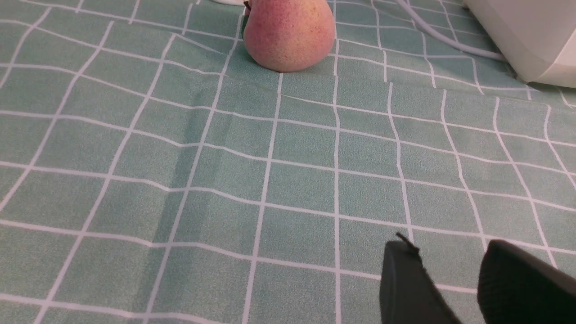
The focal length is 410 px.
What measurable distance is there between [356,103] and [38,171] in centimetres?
21.5

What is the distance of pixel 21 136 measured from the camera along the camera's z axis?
0.224 meters

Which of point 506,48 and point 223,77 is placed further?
point 506,48

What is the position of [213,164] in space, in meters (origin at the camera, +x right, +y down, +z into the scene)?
(-0.046, -0.001, 0.242)

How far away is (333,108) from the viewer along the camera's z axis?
0.305 meters

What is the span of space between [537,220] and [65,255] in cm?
28.0

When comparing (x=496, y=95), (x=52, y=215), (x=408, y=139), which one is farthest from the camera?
(x=496, y=95)

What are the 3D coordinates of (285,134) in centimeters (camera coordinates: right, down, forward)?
(-0.3, -2.2, 27.4)

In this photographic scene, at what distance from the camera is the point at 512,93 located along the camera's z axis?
37.8 centimetres

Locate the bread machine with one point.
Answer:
(526, 36)

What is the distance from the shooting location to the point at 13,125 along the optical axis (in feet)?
0.747

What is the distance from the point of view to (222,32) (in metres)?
0.343

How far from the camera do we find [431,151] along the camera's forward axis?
29.6 cm

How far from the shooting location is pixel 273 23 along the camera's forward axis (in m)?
0.298

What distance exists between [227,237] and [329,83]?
0.168 metres

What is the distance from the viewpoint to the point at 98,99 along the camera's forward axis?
0.256 metres

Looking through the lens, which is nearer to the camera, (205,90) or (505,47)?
(205,90)

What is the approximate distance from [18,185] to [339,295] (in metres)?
0.169
